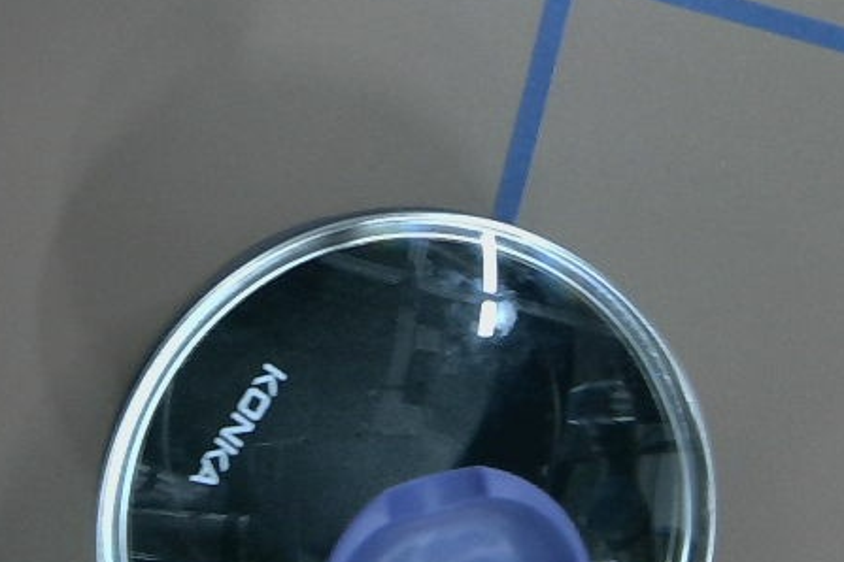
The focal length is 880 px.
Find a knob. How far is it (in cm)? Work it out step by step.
Location: (459, 553)
Edge pixels: (338, 543), (584, 543)
Span in the image = 584 - 338 = 246 px
True span ≈ 5.7 cm
Depth = focal length * true span / span in the image = 880 * 5.7 / 246 = 20.4 cm
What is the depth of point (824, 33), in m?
0.353
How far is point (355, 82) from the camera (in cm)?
33.4
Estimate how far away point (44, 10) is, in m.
0.322
